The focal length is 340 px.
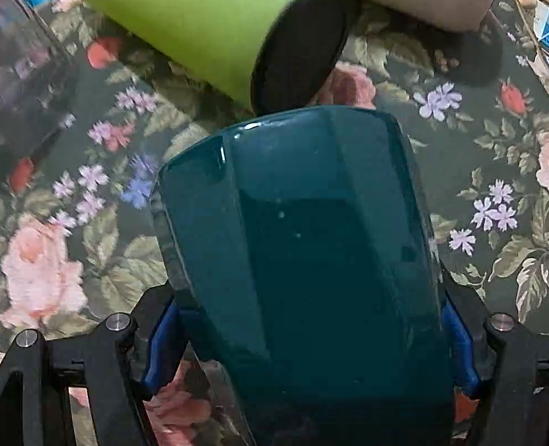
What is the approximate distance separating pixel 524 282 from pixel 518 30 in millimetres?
280

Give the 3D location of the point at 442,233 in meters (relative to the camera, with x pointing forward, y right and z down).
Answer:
(0.130, 0.069, 0.006)

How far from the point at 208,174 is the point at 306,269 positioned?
0.03 m

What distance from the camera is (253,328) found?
2.95 inches

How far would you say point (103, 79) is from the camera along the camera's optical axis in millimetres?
165

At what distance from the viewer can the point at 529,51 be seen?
236 millimetres

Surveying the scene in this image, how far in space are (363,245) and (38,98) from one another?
17.3 cm

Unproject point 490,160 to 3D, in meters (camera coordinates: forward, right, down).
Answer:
(0.138, 0.102, -0.026)

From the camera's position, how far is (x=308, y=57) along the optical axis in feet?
0.41

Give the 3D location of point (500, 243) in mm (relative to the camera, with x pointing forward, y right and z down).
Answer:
(126, 97, 13)

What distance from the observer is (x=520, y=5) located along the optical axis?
9.47 inches

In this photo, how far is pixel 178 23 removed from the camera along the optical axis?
11.6cm

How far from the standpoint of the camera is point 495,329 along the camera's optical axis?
2.69 inches

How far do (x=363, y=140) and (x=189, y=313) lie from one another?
0.06m

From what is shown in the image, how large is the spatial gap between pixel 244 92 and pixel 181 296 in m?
0.07

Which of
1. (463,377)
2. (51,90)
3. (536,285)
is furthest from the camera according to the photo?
(51,90)

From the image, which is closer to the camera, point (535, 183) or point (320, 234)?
point (320, 234)

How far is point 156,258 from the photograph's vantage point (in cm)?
13.5

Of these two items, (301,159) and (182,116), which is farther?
(182,116)

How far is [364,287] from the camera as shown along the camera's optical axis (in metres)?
0.07

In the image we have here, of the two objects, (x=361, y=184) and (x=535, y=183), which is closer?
(x=361, y=184)

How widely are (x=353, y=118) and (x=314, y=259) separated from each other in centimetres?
3.2

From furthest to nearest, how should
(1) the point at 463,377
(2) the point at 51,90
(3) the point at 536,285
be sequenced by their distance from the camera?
(2) the point at 51,90, (3) the point at 536,285, (1) the point at 463,377
